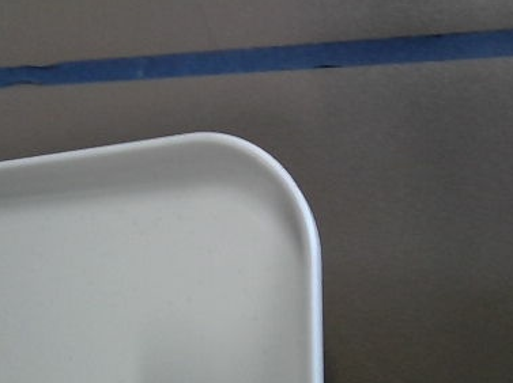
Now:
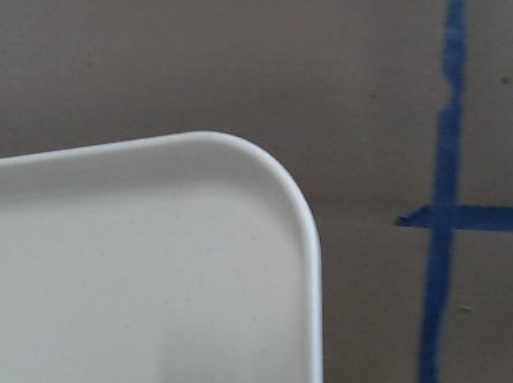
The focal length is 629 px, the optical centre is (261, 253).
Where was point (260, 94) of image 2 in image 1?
out of view
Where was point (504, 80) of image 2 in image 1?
out of view
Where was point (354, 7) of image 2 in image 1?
out of view
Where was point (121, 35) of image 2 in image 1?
out of view
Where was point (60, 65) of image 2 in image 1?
out of view
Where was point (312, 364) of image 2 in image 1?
moved
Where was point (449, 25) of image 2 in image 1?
out of view
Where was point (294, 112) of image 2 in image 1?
out of view
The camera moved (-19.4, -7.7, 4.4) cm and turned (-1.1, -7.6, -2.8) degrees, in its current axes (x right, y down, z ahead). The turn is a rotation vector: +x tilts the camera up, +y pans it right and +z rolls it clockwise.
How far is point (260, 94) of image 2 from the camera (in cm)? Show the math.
Same point in image 1: out of view, so can't triangulate
Depth by eye ≈ 30.7 cm
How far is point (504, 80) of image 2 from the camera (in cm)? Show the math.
Same point in image 1: out of view, so can't triangulate
Depth by eye ≈ 26.3 cm
